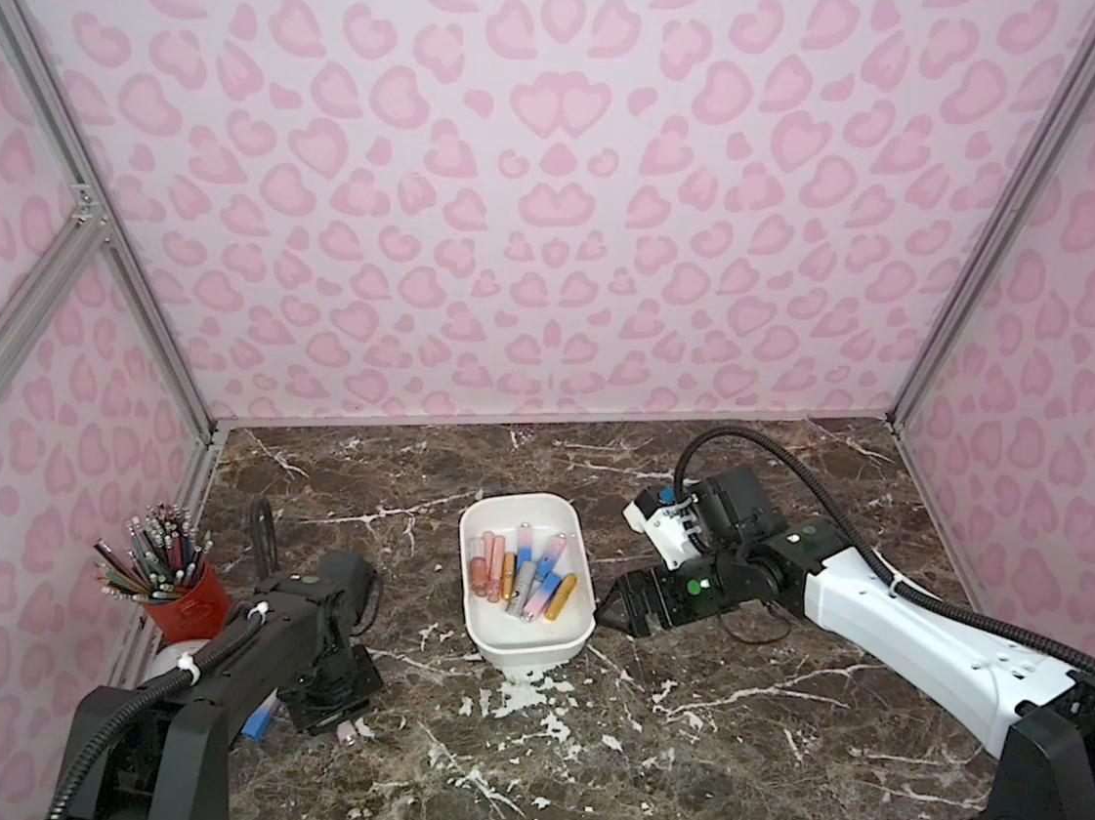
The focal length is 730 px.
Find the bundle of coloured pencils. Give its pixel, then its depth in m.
(165, 553), 0.886 m
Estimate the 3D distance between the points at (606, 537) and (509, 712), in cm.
30.4
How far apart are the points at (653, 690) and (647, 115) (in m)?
0.721
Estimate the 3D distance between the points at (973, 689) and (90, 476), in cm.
101.0
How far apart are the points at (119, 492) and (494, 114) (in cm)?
73.4
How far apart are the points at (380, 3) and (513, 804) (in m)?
0.919
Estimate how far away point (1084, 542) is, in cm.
89.6
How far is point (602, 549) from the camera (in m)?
1.073
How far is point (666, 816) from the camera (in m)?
0.837
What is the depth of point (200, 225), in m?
1.002
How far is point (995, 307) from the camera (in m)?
1.050
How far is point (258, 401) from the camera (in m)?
1.249
